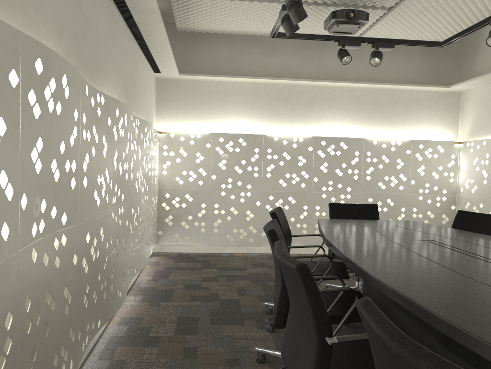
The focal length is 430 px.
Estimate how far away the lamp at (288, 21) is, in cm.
274.6
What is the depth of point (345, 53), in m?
3.37
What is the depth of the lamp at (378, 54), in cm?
346.9
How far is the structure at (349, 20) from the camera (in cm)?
375.1
